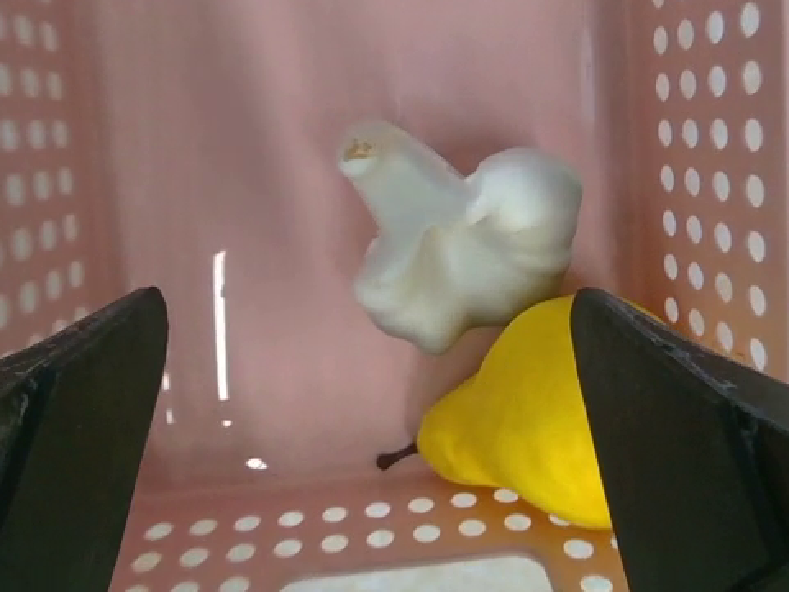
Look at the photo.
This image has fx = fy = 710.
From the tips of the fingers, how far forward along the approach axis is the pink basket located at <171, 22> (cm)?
Close to 12.3 cm.
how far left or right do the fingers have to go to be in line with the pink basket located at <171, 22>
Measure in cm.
Around 6.9 cm to the left.
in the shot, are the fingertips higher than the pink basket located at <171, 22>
No.
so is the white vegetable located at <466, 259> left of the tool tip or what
No.
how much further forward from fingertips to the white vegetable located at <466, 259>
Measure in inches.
2.1 in ahead.
